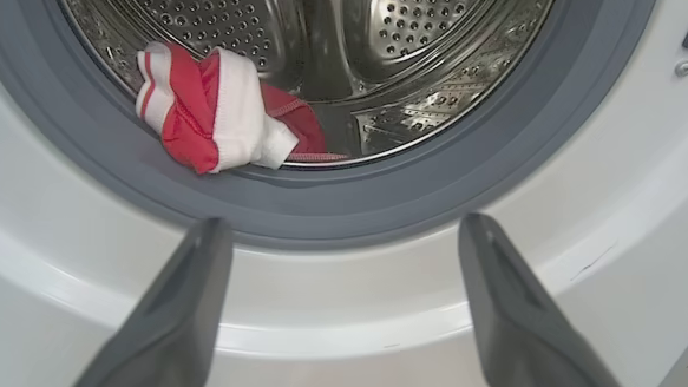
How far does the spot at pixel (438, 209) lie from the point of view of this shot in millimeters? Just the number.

345

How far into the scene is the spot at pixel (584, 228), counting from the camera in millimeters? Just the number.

357

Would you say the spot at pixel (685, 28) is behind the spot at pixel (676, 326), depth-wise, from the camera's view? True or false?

False.

